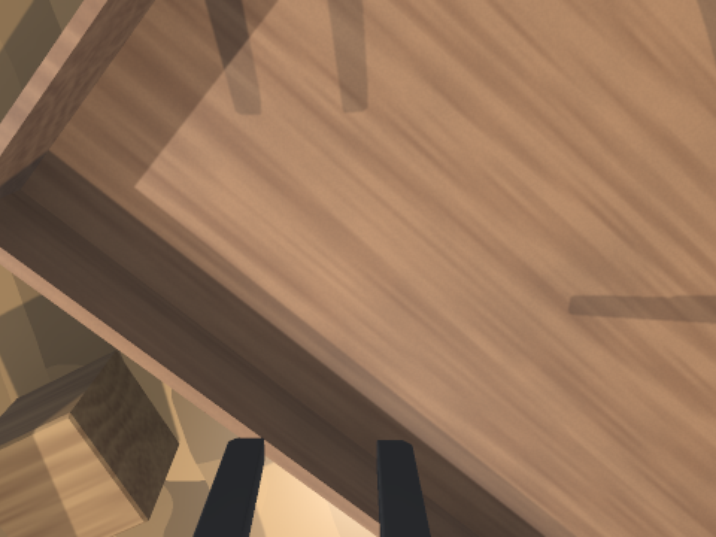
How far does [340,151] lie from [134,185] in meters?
0.057

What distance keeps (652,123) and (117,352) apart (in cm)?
16.6

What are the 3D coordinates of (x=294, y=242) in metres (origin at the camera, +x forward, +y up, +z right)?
(0.180, 0.007, -0.018)

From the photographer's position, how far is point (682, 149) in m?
0.175

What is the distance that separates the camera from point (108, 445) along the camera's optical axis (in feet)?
0.549

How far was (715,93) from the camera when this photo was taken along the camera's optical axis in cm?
17.1

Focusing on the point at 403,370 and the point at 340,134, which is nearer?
the point at 340,134

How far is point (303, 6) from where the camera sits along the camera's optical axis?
0.526ft

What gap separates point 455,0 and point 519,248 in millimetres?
68

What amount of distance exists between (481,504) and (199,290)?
0.377 feet

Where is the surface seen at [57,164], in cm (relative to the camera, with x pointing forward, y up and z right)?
(17.1, 2.8, -8.2)

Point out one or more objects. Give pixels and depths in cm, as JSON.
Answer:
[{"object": "tray", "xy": [440, 243], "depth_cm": 18.2}, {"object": "block", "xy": [73, 457], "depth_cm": 16.2}]

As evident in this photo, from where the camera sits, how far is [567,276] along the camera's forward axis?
0.610 ft

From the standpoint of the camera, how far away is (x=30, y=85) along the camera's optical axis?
135mm

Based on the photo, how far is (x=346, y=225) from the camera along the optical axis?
17.9 cm

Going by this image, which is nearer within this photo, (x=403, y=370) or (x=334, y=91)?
(x=334, y=91)

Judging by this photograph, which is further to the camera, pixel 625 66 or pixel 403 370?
pixel 403 370

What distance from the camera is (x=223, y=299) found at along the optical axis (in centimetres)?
18.5
